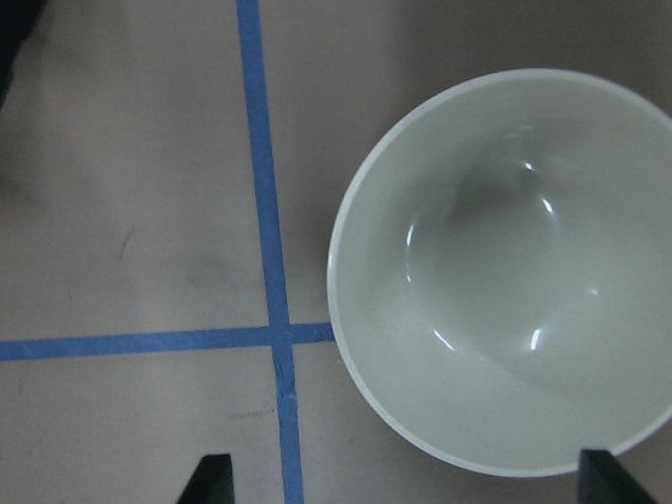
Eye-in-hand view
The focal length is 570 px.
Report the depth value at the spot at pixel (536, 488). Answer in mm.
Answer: I'd say 311 mm.
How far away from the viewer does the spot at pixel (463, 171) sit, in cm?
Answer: It's 27.6 cm away.
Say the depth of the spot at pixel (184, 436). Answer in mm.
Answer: 311 mm or so.
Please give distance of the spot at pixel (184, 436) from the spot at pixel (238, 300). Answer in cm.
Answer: About 8.3 cm apart.
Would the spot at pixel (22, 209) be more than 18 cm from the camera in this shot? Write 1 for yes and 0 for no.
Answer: 1
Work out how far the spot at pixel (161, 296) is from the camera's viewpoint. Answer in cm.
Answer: 29.7 cm, roughly.
